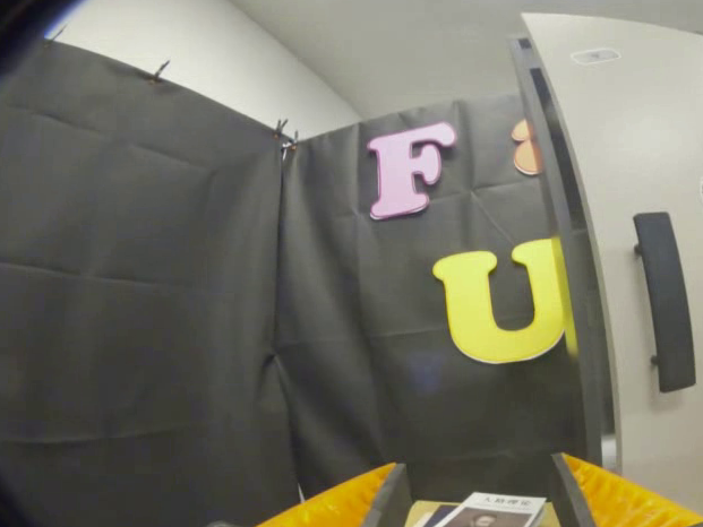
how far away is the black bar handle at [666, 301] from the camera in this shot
Approximately 23.3 centimeters

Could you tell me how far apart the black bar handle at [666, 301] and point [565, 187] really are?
Approximately 19.1 centimeters

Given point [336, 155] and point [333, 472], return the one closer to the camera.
Point [333, 472]

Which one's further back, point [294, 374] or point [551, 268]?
Point [294, 374]

